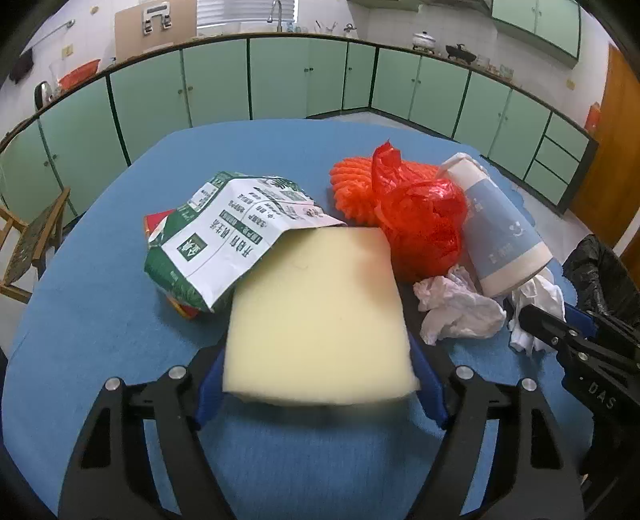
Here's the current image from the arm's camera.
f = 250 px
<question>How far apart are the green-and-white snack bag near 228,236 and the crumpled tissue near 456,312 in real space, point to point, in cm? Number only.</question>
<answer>11.5</answer>
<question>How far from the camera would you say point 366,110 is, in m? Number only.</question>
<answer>2.157</answer>
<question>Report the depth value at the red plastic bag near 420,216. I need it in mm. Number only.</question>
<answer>101</answer>
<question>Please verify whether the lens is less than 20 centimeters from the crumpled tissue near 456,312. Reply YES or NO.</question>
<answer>YES</answer>
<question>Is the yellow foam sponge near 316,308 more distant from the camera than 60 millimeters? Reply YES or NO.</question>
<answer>YES</answer>
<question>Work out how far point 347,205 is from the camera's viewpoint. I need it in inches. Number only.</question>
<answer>6.8</answer>
